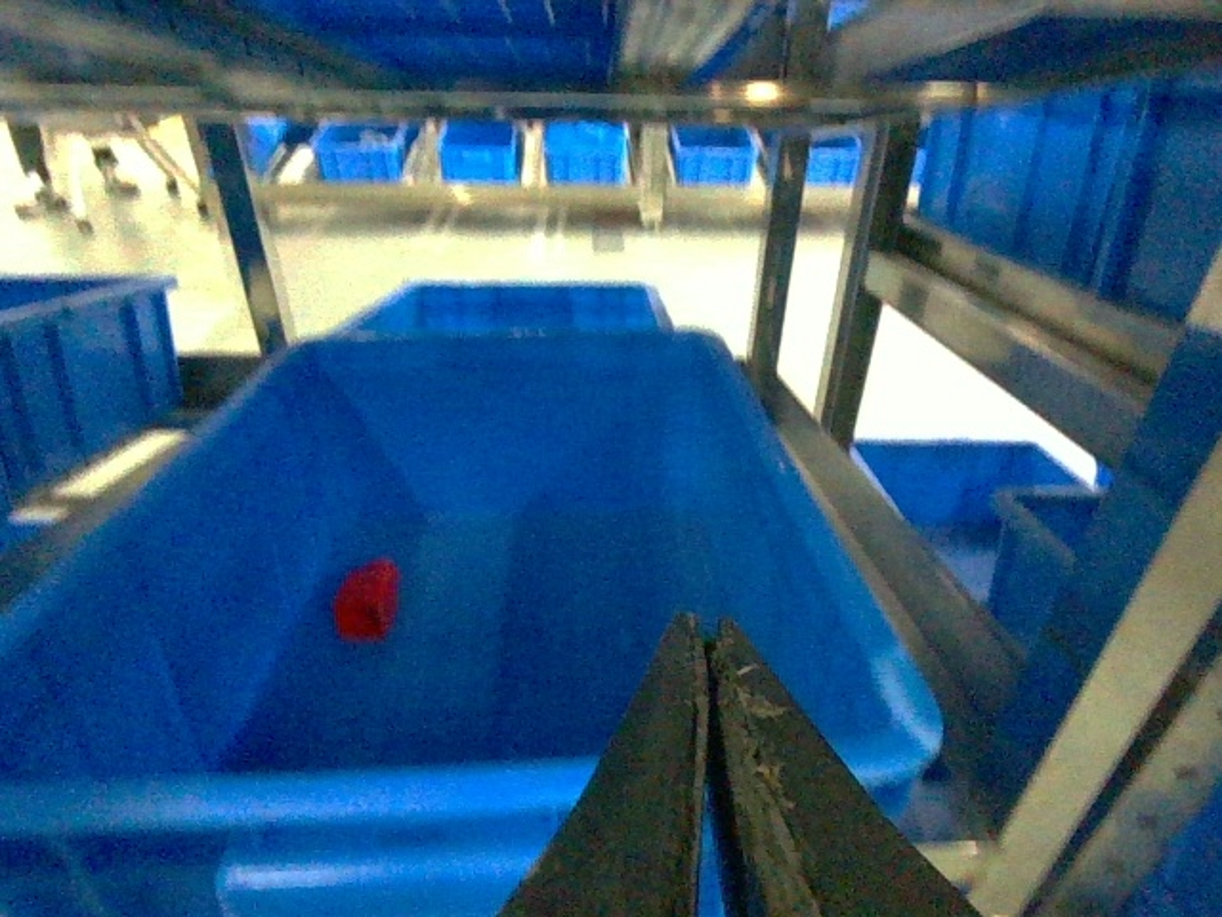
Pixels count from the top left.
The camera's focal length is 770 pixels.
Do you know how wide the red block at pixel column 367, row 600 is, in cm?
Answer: 4.3
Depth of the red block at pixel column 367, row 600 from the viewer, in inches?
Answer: 20.2
